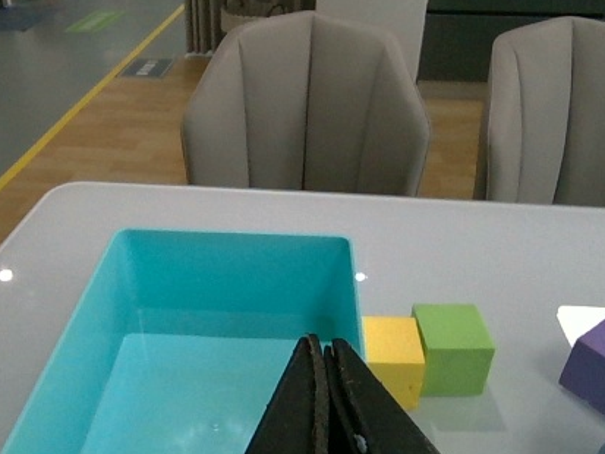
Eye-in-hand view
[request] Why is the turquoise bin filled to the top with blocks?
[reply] The turquoise bin isn't full of blocks; the part of it in view looks empty.
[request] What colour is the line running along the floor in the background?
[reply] Yellow
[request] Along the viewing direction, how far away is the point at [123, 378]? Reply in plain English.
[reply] Somewhere near 54.8 cm.
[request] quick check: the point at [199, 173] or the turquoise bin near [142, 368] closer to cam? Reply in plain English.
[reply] The closer one is the turquoise bin near [142, 368].
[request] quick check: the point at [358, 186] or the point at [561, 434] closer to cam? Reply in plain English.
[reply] The point at [561, 434], by the look of it.
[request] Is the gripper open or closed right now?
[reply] The gripper looks closed, with its dark fingers together at the tips.
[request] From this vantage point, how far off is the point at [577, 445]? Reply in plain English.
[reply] Depth: 51.3 cm.
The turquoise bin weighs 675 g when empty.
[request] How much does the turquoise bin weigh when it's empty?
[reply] The turquoise bin weighs 675 g when empty.
